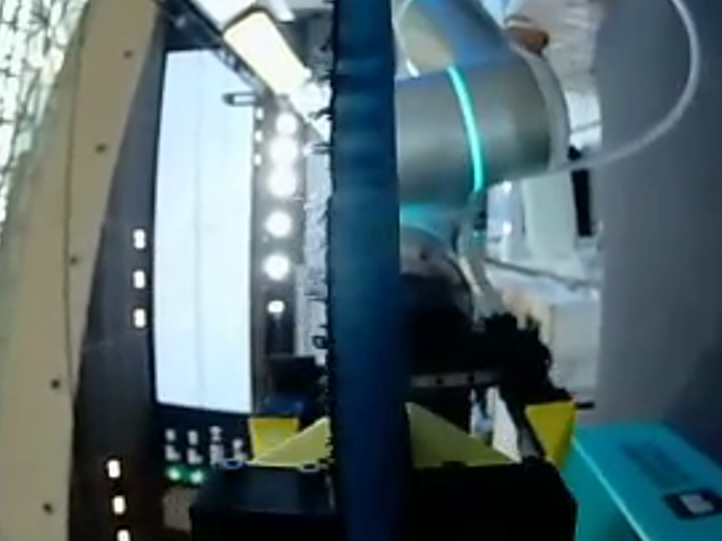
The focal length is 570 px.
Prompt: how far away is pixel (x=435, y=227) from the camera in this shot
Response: 1.3 ft

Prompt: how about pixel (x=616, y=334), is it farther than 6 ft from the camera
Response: no

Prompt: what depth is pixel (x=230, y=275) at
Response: 20.9 ft

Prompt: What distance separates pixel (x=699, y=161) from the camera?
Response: 1.9 ft

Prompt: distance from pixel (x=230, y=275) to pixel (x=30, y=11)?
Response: 11.9 ft

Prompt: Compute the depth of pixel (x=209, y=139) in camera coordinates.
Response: 20.8 ft

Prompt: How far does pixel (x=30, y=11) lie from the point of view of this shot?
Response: 14.4 ft

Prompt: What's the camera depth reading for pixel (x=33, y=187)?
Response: 16.1 ft

